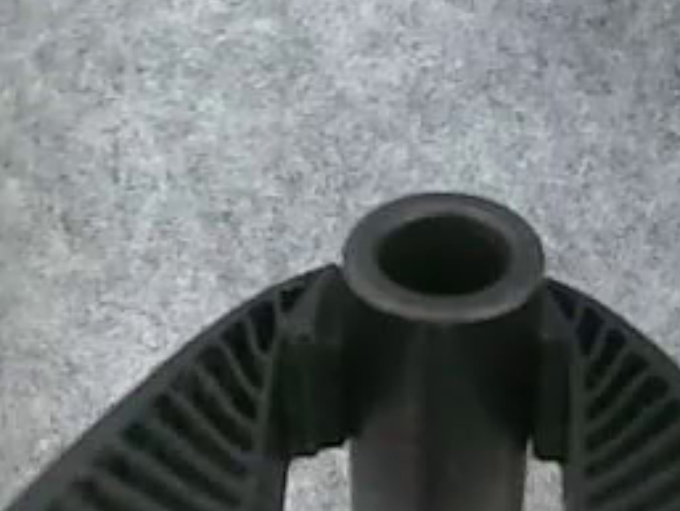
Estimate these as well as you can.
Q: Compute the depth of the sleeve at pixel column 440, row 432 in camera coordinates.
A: 123 millimetres
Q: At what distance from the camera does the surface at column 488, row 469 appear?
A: 128 millimetres
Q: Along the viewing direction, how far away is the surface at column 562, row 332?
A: 122 millimetres
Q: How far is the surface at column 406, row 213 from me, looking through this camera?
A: 129 millimetres
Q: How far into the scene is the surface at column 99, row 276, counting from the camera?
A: 225 millimetres
